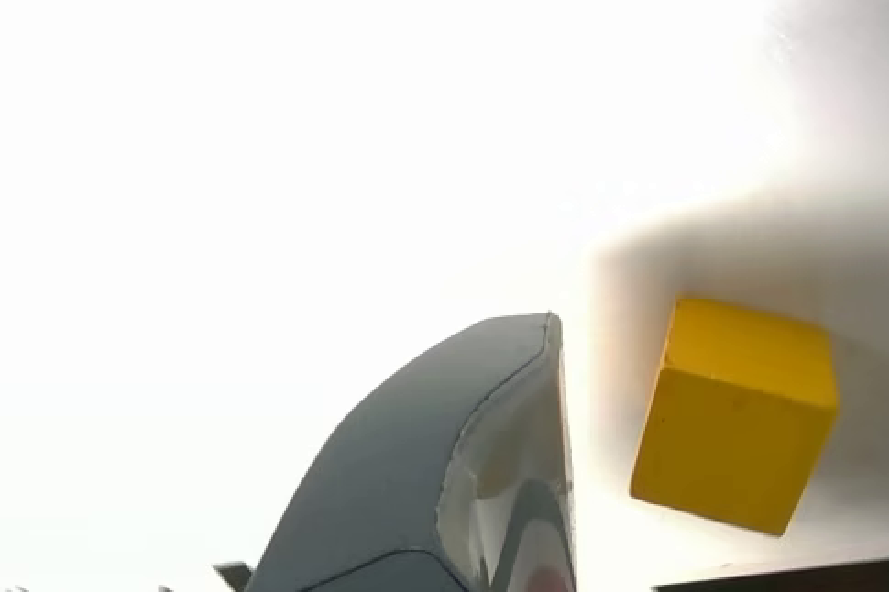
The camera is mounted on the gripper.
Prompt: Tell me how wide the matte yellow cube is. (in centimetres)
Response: about 4.0 cm

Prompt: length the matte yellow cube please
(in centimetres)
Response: about 5.6 cm

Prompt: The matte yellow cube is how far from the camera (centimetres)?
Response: about 16.3 cm

